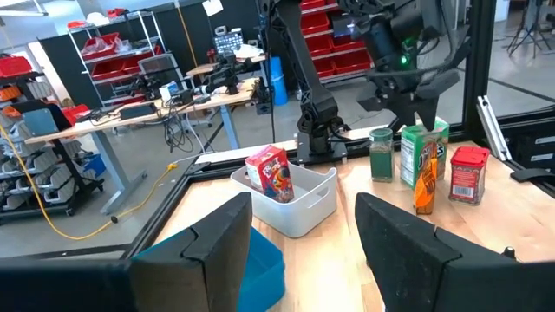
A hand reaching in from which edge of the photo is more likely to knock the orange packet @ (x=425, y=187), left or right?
right
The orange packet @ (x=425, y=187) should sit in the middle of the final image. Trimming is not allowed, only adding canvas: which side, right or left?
right
